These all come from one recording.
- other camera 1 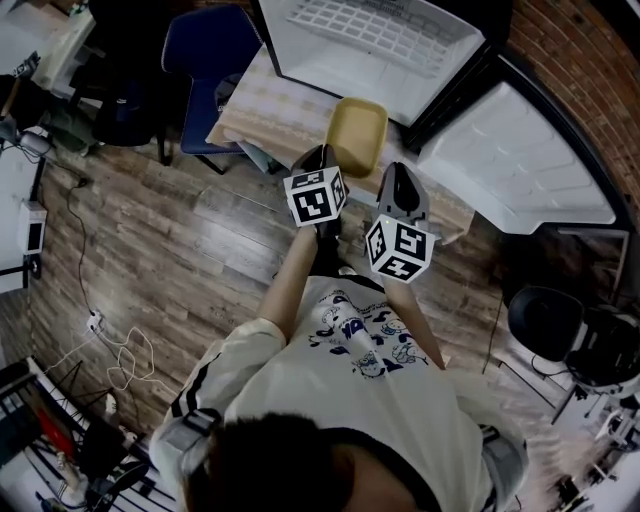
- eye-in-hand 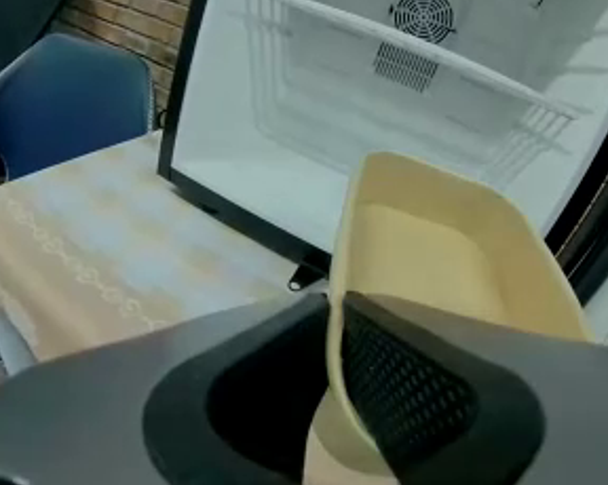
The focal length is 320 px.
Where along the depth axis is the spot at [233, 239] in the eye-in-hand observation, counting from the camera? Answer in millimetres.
383
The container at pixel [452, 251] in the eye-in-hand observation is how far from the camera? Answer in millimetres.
191
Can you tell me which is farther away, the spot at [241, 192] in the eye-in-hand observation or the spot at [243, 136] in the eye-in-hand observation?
spot at [243, 136] in the eye-in-hand observation
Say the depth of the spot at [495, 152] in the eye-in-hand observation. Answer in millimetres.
416
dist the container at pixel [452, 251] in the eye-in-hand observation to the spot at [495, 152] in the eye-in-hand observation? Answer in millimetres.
324
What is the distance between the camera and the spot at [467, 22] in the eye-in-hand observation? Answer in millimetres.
332
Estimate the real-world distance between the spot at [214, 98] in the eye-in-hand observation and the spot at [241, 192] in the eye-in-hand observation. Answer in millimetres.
119
